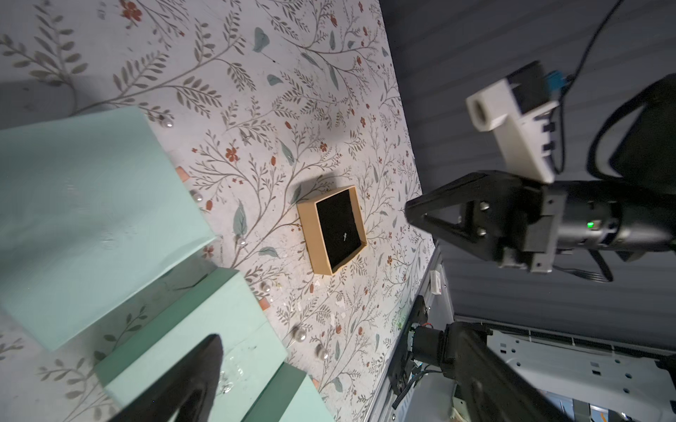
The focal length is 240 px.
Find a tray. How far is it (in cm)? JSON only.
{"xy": [307, 234], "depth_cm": 28.8}
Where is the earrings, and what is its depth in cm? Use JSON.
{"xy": [299, 334], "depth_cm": 26.6}
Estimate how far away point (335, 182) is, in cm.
34.8
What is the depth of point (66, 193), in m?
0.119
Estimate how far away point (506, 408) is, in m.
0.067
